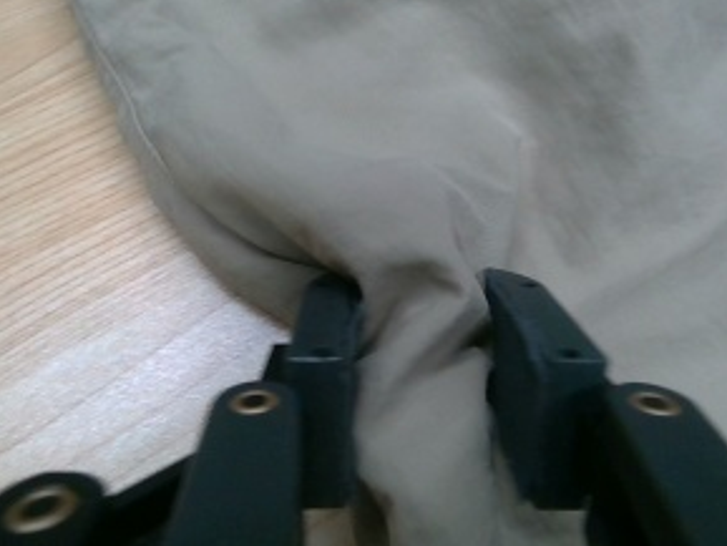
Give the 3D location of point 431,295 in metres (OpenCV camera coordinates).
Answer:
(0.011, 0.004, 0.091)

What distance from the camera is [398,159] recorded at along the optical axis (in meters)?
0.10

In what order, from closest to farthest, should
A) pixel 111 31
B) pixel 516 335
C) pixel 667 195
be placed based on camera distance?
pixel 516 335, pixel 667 195, pixel 111 31

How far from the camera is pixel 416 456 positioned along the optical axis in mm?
82

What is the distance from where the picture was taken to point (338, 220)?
9.3 centimetres

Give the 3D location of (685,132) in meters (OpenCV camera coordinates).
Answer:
(0.070, -0.031, 0.118)

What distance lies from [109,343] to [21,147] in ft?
0.19

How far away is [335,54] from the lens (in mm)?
131

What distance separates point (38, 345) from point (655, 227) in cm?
12.6

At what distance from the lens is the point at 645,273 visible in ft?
0.33

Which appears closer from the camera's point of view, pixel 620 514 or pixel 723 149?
pixel 620 514

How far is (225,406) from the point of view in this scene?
6.8cm

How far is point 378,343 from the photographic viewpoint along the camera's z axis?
9.1 centimetres

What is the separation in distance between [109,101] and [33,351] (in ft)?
0.20

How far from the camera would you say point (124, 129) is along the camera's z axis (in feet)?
0.42

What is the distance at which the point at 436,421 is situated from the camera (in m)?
0.09

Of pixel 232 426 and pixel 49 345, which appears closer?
pixel 232 426

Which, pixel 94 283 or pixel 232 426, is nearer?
pixel 232 426

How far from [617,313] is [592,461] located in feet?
0.11

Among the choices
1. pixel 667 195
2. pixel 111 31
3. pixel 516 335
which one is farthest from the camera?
pixel 111 31

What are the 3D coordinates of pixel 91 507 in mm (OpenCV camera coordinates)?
(-29, 25, 57)

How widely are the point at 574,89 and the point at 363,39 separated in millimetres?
51

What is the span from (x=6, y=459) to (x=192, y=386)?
0.04 m
